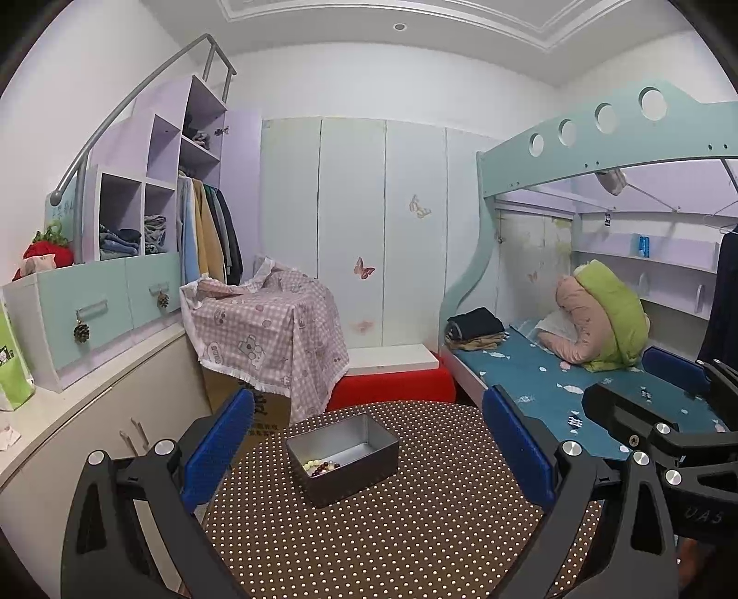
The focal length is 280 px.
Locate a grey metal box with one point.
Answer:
[343, 456]

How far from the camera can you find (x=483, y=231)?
5.635ft

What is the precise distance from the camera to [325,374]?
4.167 ft

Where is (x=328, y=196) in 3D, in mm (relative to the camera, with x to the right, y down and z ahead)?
(-249, -674, 1595)

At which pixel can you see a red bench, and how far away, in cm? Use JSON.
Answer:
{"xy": [391, 387], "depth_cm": 149.1}

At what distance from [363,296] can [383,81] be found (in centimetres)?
147.6

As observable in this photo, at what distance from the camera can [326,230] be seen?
163.9 centimetres

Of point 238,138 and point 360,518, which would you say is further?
point 238,138

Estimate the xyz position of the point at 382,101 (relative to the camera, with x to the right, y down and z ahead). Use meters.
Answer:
(0.075, -1.350, 1.489)

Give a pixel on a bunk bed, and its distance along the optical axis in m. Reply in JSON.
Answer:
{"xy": [576, 377], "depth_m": 1.142}

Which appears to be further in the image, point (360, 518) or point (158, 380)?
point (158, 380)

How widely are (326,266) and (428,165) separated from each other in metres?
0.90

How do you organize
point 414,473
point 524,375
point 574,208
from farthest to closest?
1. point 574,208
2. point 524,375
3. point 414,473

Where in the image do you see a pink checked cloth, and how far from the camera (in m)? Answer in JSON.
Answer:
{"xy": [267, 322], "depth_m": 0.942}

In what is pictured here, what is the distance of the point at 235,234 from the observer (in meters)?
1.48

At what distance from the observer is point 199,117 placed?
1.24m

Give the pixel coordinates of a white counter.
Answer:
(69,405)

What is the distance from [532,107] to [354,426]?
2515 mm

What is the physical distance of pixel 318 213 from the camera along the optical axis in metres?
1.61

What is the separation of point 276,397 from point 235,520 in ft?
2.61

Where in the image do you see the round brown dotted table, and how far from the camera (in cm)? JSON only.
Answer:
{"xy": [415, 530], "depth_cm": 27.6}

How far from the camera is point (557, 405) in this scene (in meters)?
0.95

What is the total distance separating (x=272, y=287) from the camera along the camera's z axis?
1.50 meters
